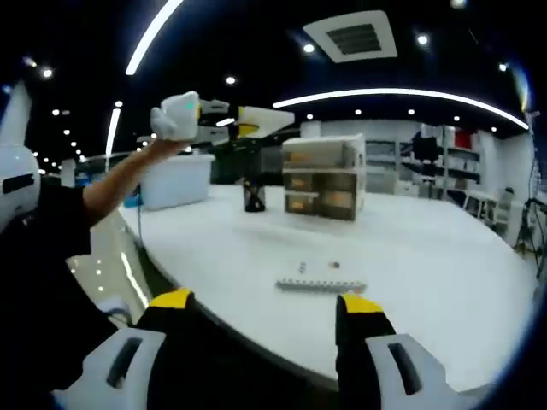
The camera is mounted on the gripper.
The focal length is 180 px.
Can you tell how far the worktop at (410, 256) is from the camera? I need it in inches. 9.6 inches
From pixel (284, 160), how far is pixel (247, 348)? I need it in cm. 38.6 centimetres
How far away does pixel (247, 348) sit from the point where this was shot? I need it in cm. 14.1 centimetres
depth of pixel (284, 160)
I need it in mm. 422 millimetres
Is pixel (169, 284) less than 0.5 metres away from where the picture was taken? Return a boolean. true
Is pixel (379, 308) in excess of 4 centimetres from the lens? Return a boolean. true
